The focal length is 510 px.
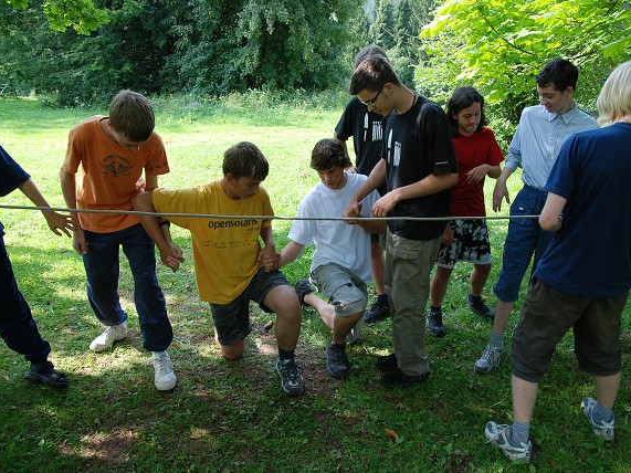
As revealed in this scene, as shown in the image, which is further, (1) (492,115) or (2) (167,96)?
(2) (167,96)

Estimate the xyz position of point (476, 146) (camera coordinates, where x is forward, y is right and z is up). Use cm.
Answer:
(373, 118, 66)

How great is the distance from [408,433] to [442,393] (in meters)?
0.46

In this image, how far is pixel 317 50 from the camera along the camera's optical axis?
1030 inches

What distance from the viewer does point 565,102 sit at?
10.4 feet

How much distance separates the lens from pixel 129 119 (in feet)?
9.41

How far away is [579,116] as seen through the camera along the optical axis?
3236 millimetres

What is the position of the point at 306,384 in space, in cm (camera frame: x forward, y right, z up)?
(337, -6, -98)

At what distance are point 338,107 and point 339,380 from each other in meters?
20.4

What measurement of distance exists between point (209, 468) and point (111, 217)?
1.65 metres

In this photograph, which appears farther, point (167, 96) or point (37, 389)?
point (167, 96)

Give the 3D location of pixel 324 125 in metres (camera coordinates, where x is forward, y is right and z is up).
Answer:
(17.83, 0.31, 3.90)

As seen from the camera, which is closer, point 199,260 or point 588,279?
point 588,279

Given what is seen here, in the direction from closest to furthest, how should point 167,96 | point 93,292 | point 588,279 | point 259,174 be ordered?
point 588,279
point 259,174
point 93,292
point 167,96

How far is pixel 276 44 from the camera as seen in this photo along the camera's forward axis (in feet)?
82.6

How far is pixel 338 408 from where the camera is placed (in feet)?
10.3

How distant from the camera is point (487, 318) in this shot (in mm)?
4208

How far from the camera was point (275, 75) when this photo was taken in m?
25.2

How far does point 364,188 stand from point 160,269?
282 cm

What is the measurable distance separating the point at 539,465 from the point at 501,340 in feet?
3.29

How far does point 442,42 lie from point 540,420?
398 inches

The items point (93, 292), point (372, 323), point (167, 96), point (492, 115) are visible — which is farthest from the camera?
point (167, 96)

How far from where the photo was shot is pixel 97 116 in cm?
331
